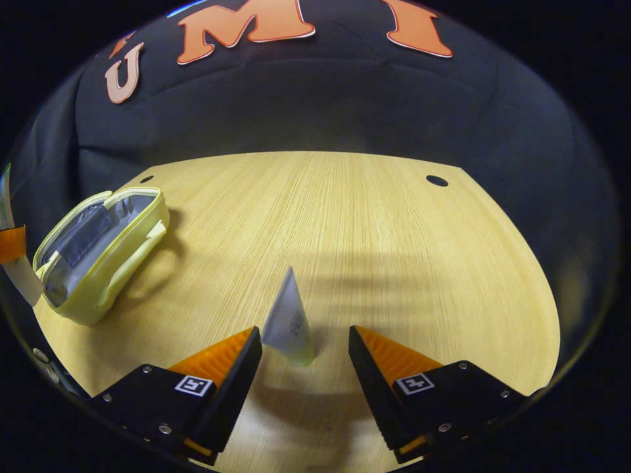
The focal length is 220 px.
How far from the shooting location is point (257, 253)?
26.2 centimetres

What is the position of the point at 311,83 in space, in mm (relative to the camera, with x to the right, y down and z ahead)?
(-1, -402, 362)

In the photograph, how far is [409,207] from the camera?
0.34 meters

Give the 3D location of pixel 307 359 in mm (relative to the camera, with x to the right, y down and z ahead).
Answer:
(-4, 113, 144)

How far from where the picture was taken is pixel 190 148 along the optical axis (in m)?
0.54

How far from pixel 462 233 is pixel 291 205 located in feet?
0.96

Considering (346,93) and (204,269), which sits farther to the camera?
(346,93)

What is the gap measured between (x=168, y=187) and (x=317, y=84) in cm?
47.1

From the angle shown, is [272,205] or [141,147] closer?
[272,205]

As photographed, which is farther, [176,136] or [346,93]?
[176,136]

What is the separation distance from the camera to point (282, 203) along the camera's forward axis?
349 millimetres

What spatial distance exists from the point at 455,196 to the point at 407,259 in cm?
25.6

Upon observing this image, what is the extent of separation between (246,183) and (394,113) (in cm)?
40.1

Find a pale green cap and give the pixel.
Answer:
[289,325]

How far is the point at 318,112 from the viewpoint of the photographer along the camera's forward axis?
0.43 meters

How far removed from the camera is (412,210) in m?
0.33

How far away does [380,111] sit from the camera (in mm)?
406

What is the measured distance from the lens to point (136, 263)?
210 mm
